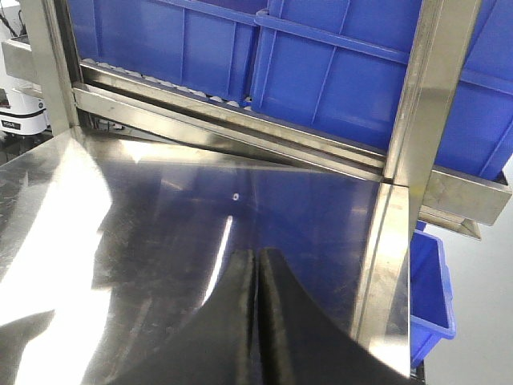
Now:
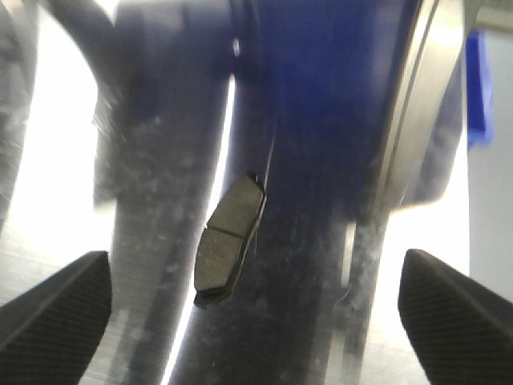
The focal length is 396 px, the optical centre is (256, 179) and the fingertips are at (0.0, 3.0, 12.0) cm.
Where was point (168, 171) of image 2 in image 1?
[170, 275]
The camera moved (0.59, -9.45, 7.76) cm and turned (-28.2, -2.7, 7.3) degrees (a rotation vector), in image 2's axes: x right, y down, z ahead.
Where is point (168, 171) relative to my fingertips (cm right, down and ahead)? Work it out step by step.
In image 1: (170, 275)
Lens distortion: small
With the camera's turn undone = (170, 275) rotated by (28.2, 2.7, -7.3) degrees = (190, 86)
Shift in y = 86 - 171 = -85 px
Pixels from centre = 86 - 179 = -93 px
Depth = (focal length * move down - pixels from centre * move ahead) / shift = (396 * (-9.45) - (-93) * 7.76) / (-85) = (-3742.2 - (-721.68)) / (-85) = -3020.52 / (-85) = 35.5 cm
Right of the camera = (x - centre x) * depth / focal length = (168 - 256) * 35.5 / 396 = -7.9 cm
Down from the camera = (y - centre y) * depth / focal length = (171 - 179) * 35.5 / 396 = -0.7 cm
From the fingertips = (right, down, depth) - fingertips = (-7.9, -0.7, 35.5) - (0.0, 3.0, 12.0) = (-7.9, -3.7, 23.5) cm
Between the fingers? no
